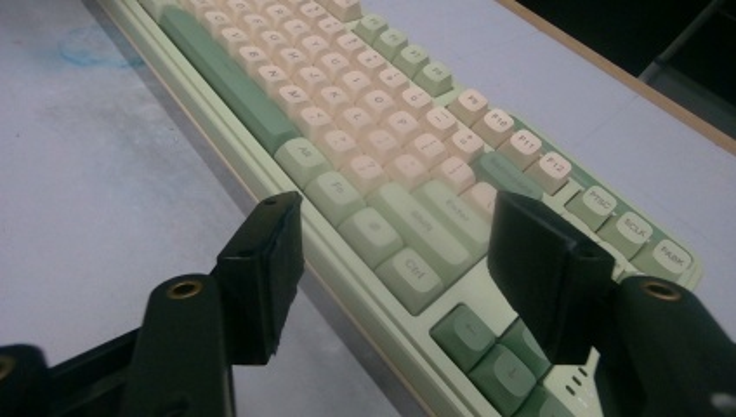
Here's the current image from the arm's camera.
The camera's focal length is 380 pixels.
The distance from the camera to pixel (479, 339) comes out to 13.2 centimetres.
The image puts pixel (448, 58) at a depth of 31.7 centimetres.
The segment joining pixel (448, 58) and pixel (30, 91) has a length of 27.9 centimetres.
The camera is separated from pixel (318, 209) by 16.1 centimetres.
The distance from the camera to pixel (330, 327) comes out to 15.2 centimetres.
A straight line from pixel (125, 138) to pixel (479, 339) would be 18.5 centimetres long.
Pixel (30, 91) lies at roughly 18.8 centimetres from the camera.
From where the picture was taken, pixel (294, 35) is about 22.3 centimetres away.
